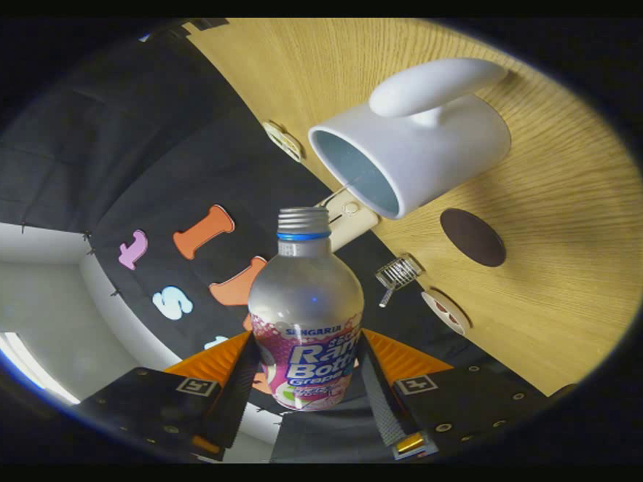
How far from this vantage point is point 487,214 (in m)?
0.145

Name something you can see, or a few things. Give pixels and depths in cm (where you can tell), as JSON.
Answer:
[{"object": "silver aluminium bottle", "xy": [305, 306], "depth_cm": 9.9}, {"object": "wooden table", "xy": [555, 284]}, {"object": "round white disc", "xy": [446, 309]}, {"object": "white cup", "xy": [418, 143]}, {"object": "blue ring", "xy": [304, 237]}, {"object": "dark round coaster", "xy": [473, 237], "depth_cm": 18.4}]

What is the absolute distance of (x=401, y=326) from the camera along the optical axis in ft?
2.943

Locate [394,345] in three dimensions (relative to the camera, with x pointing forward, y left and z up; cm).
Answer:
(11.3, -4.1, -6.4)

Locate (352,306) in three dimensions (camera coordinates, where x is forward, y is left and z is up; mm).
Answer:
(109, -15, -35)

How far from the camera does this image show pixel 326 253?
0.381 feet

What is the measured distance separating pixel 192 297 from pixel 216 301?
112 mm

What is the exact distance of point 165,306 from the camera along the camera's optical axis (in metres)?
0.859

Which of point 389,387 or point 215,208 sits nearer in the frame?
point 389,387

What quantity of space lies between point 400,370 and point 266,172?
2.652ft

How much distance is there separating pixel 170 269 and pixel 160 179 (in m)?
0.426

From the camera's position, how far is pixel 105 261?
83.0 cm

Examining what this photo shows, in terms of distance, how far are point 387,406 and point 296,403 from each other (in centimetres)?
7.6

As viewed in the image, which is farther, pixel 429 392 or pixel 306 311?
pixel 306 311

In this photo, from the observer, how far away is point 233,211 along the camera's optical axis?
2.643 ft

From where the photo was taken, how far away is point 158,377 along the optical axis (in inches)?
2.48

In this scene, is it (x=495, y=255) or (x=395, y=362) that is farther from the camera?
(x=495, y=255)

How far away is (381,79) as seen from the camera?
0.123 metres
